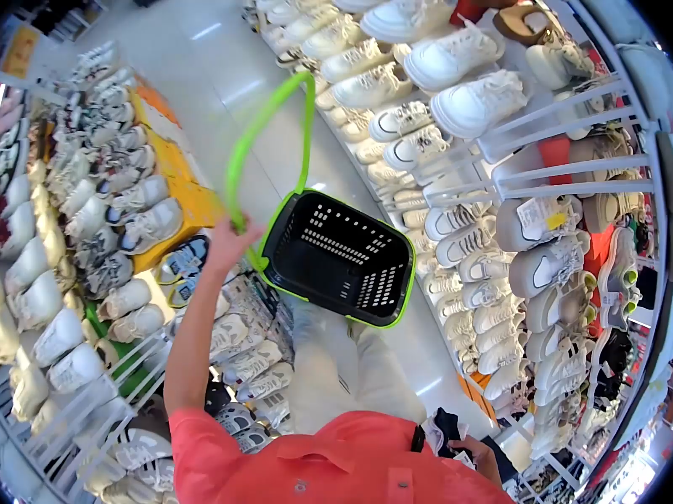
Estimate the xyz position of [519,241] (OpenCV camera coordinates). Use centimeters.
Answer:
(32.6, -2.1, 37.4)

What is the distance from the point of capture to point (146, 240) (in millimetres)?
580

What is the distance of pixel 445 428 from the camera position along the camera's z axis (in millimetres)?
469

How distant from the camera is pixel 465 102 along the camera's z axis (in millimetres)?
327

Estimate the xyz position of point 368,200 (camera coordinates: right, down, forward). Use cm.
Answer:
(15.9, -26.1, 127.5)

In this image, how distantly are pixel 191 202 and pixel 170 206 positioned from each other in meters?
0.192

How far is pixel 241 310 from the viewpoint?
0.725 m

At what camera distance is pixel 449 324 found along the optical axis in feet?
4.090

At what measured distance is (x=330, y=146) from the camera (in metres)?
1.226

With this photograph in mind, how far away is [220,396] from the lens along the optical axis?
682 millimetres

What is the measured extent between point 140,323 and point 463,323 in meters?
1.403

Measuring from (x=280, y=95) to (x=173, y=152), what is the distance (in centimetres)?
74.6

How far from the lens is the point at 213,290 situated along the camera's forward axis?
36.9 centimetres

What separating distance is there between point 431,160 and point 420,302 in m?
0.828

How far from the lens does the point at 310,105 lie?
562mm

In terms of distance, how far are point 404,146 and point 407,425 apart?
69.5 cm

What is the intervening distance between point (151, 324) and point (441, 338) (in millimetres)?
1406

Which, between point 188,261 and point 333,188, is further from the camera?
point 333,188

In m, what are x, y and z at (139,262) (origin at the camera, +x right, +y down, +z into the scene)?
(-0.637, 0.029, 0.661)
